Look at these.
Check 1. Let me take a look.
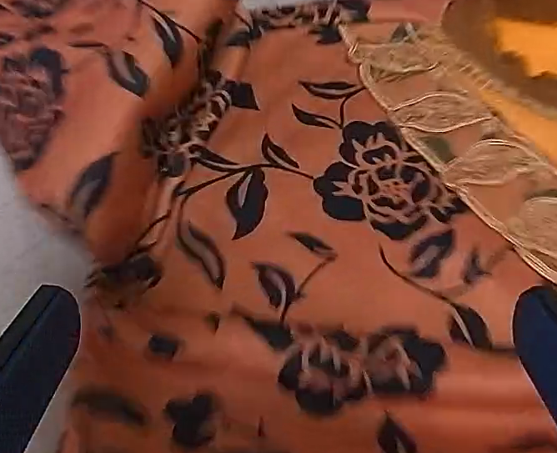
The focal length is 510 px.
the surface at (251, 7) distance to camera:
32.3 centimetres
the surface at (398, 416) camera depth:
18.7 centimetres
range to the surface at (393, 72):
28.0 centimetres
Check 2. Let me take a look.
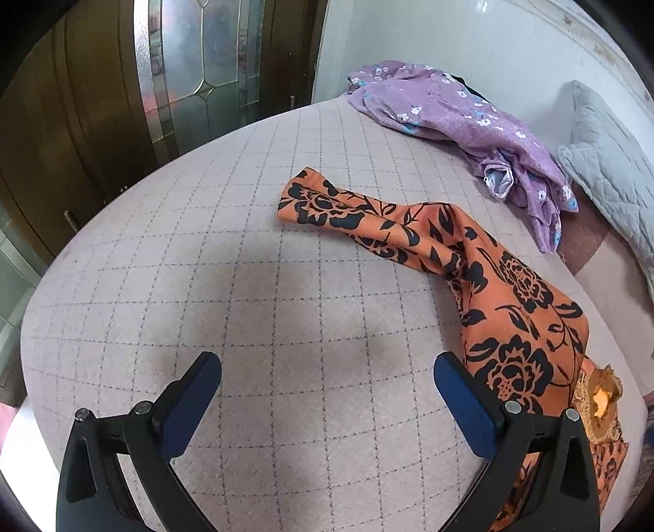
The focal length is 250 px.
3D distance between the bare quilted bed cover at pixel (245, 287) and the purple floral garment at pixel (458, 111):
40.5 centimetres
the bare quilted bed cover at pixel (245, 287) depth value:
18.8 centimetres
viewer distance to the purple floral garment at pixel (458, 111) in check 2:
29.3 centimetres
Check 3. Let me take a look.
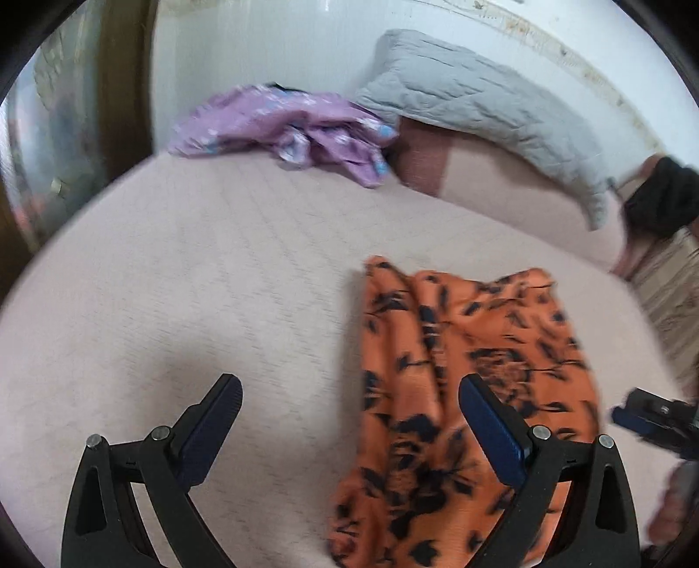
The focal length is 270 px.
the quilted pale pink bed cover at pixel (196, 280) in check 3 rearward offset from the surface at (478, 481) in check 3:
12.7 centimetres
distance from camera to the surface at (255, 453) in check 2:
12.8 centimetres
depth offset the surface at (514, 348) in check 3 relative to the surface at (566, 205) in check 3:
-25.2 centimetres
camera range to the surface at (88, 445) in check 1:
17.9 centimetres
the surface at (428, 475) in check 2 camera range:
13.1 centimetres
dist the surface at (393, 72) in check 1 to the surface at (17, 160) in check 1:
20.7 centimetres
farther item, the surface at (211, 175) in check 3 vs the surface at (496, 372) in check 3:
The surface at (211, 175) in check 3
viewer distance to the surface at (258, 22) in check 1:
29.9 centimetres
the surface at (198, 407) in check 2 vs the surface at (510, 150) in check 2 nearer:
The surface at (198, 407) in check 2
